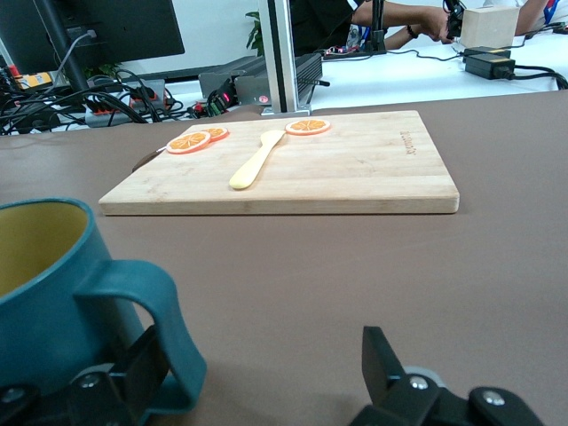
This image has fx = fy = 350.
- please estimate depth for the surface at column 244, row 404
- around 16.2 centimetres
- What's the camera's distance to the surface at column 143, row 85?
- around 68.3 centimetres
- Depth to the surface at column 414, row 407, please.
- around 9.6 centimetres
